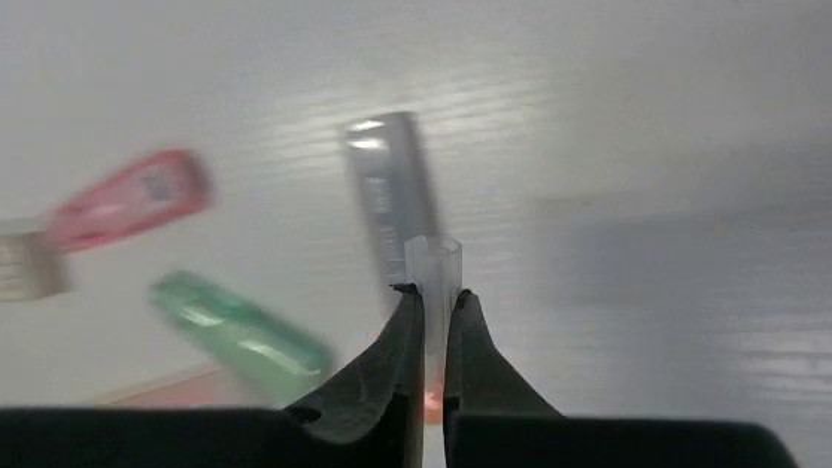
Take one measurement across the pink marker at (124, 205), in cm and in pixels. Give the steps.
Actual size ≈ 2.6 cm
Endpoints: (113, 176), (135, 233)
Size in the image = √((135 − 113)² + (233 − 176)²) = 61 px
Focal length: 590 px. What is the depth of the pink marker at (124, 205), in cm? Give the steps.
Depth = focal length × actual size / size in the image = 590 × 2.6 / 61 = 25.1 cm
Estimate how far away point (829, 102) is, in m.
0.17
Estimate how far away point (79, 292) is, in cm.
27.1
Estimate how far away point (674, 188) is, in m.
0.19
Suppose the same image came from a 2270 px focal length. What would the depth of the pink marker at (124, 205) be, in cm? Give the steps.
Depth = focal length × actual size / size in the image = 2270 × 2.6 / 61 = 96.8 cm
